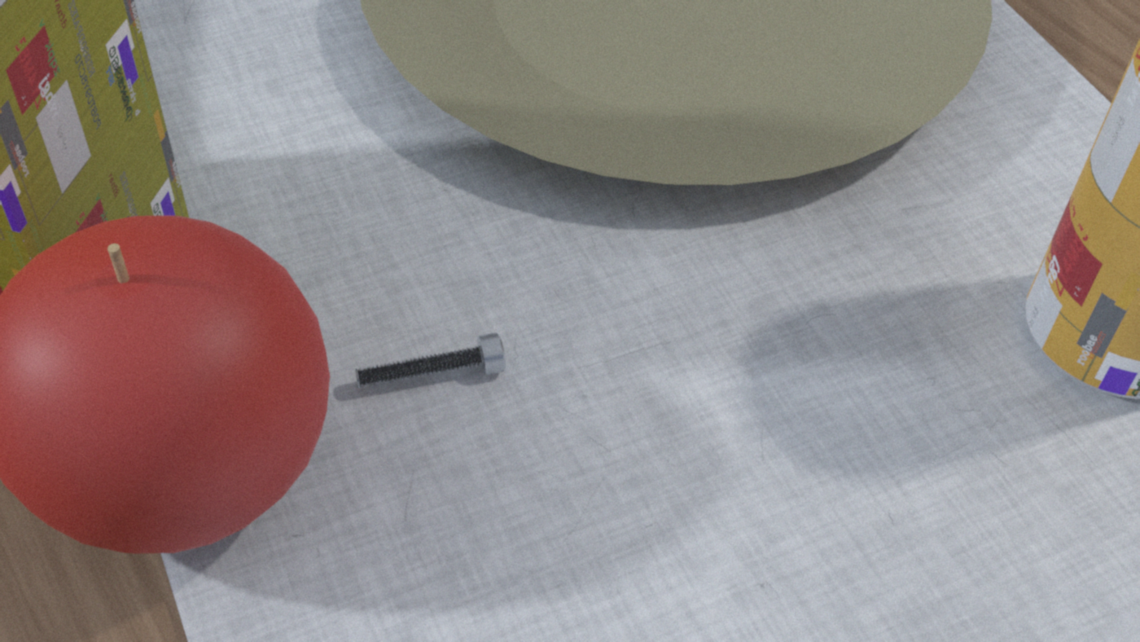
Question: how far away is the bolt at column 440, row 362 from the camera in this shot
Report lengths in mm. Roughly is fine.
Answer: 385 millimeters or so.

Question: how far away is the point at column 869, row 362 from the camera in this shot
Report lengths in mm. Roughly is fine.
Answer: 400 millimeters or so.

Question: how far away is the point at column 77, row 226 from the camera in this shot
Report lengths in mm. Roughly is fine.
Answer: 361 millimeters or so.

